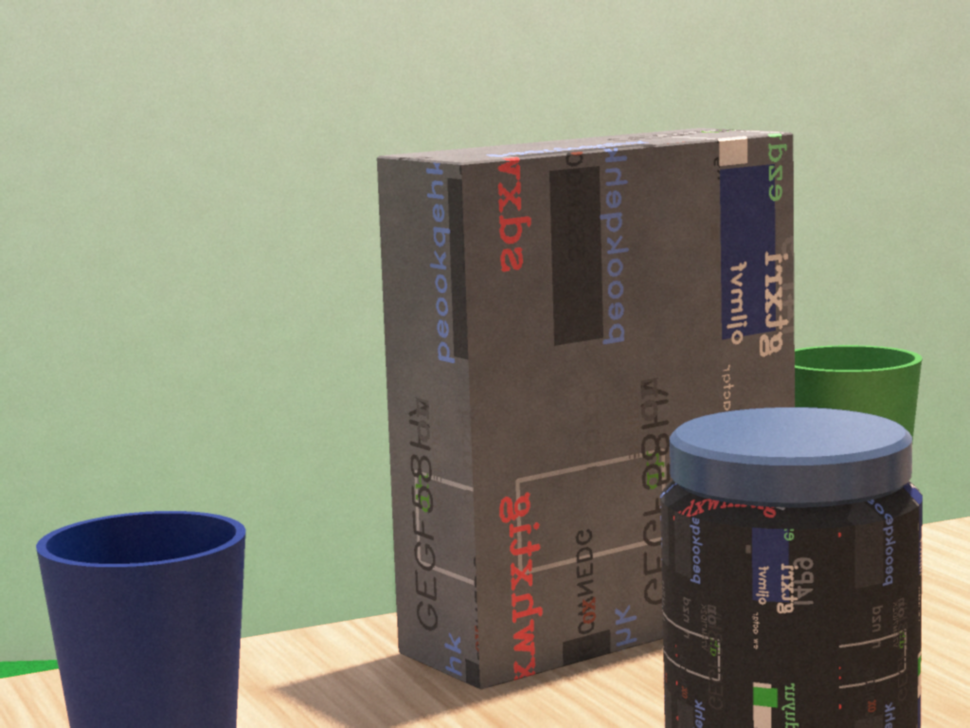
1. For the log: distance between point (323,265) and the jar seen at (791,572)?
~2.860m
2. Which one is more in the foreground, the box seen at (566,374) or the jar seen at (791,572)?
I'd say the jar.
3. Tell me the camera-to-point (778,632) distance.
It's roughly 0.570m from the lens.
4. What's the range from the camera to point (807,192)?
Around 3.365m.
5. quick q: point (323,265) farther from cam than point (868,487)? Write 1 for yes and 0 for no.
1
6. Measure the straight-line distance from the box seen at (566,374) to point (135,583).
I'd say 0.225m.
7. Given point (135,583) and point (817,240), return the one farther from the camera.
It's point (817,240).
